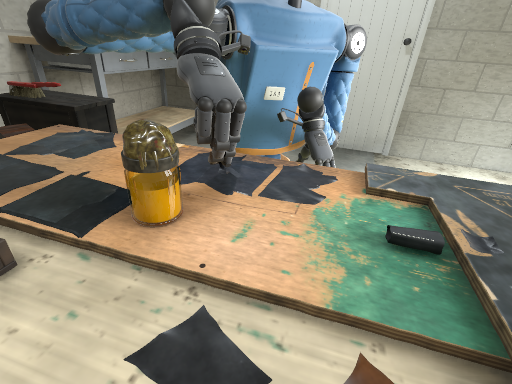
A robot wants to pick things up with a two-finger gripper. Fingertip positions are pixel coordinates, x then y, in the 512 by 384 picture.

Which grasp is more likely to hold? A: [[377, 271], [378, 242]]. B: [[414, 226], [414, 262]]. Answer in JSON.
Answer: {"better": "B", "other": "misses"}

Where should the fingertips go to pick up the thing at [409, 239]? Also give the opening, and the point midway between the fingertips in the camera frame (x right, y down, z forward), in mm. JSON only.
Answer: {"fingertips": [[413, 263], [415, 226]], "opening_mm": 71, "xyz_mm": [164, 53, 280]}

